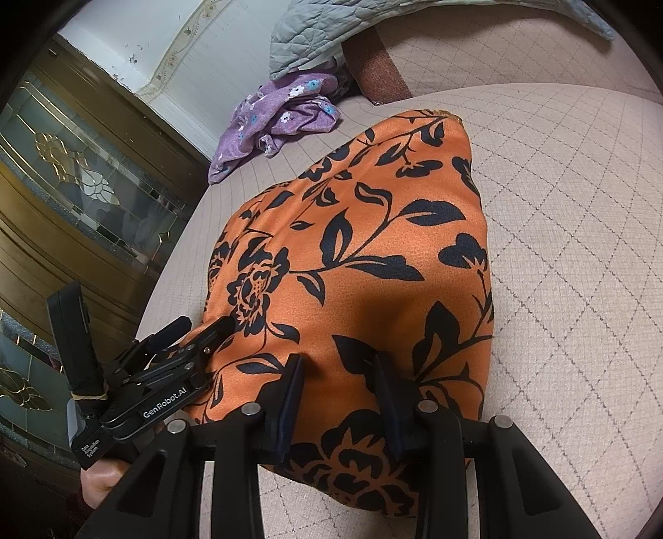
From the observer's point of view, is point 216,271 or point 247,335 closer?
point 247,335

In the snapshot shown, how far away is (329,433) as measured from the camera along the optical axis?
0.302 feet

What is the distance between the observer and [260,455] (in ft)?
0.206

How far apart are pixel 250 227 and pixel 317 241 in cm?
8.1

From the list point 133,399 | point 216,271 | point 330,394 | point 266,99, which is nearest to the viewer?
point 330,394

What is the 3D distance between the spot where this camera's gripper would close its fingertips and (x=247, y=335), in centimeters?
5.2

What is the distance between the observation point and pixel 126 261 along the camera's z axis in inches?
27.94

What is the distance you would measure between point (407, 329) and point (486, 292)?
44 mm

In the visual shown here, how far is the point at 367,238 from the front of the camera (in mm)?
123

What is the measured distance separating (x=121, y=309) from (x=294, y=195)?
0.933 metres

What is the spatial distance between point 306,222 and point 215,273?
0.092 metres

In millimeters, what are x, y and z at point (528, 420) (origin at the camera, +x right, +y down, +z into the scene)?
(100, 66, 90)

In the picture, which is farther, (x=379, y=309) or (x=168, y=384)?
(x=168, y=384)

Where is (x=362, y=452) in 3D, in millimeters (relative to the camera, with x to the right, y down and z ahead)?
(11, 64, 86)

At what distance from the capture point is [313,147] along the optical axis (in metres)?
0.367

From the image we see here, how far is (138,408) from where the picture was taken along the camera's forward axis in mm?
124

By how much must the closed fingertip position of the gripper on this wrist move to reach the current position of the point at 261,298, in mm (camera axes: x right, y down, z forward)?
(-42, -33, 7)

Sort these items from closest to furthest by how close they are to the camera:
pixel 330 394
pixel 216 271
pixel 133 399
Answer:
pixel 330 394
pixel 133 399
pixel 216 271

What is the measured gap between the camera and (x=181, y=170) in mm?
853

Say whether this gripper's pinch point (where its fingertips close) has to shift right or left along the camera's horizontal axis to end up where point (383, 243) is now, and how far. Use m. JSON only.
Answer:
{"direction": "right", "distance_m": 0.022}

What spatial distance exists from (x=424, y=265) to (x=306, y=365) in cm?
6.8

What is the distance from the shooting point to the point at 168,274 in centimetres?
51.0

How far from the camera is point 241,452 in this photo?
0.055m

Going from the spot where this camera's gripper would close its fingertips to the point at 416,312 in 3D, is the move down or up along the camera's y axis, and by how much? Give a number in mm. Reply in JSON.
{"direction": "up", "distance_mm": 28}

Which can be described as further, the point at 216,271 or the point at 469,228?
the point at 216,271

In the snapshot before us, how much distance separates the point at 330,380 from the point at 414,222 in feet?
0.275

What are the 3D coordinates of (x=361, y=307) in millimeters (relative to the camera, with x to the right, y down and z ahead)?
(11, 7, 109)
